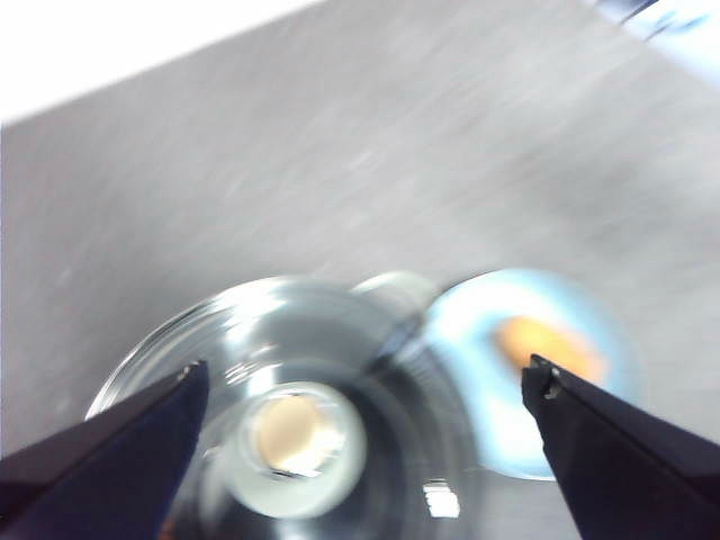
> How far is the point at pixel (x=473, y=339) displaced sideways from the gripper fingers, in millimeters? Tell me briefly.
It comes to 106 millimetres right.
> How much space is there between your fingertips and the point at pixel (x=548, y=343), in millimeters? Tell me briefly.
My estimate: 379 millimetres.
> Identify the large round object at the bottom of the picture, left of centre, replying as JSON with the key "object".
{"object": "shiny pot lid with a round knob"}
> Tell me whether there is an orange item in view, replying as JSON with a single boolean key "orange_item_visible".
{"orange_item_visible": true}
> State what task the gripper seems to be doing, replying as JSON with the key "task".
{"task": "reaching for the knob of a pot lid, seemingly to grasp or place the lid"}
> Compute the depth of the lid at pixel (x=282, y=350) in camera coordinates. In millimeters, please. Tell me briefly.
It's roughly 384 millimetres from the lens.
